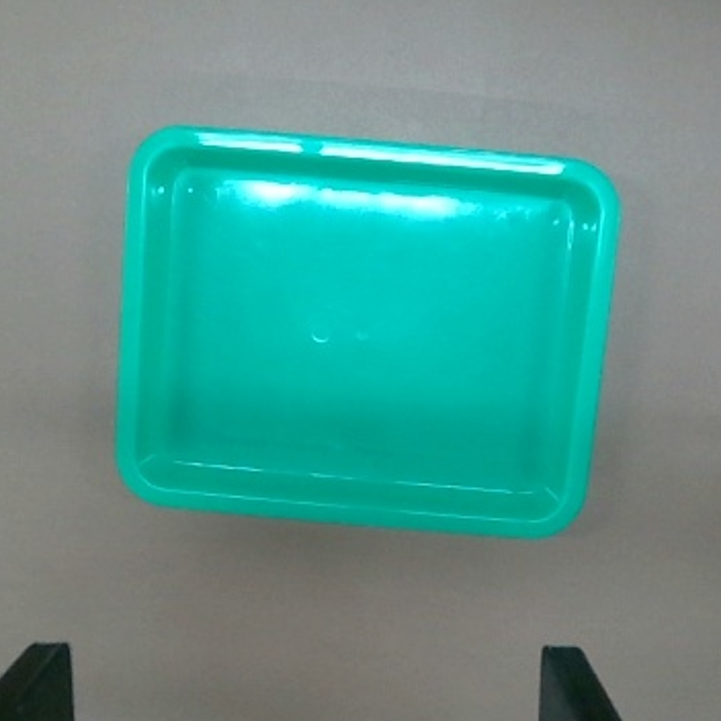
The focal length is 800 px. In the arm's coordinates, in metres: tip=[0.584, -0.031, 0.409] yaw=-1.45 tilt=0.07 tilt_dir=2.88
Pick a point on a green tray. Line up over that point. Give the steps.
Green tray: pixel (353, 334)
Going straight down, the gripper lands at: (359, 360)
Offset right in the image ≈ -0.005 m
Offset up in the image ≈ 0.019 m
Image right, in the arm's axes = (cos(yaw), sin(yaw)) = (cos(-1.45), sin(-1.45)) = (0.121, -0.993)
Image up, in the arm's axes = (-sin(yaw), cos(yaw)) = (0.993, 0.121)
Move = offset right · image right + offset up · image up = -0.005 · (0.121, -0.993) + 0.019 · (0.993, 0.121) = (0.018, 0.007) m
Goal = tip + move = (0.584, -0.031) + (0.018, 0.007) = (0.602, -0.024) m
Length of the move = √(0.018² + 0.007²) = 0.019 m
Lined up before moving (within 0.02 m)? 0.019 < 0.02, so yes
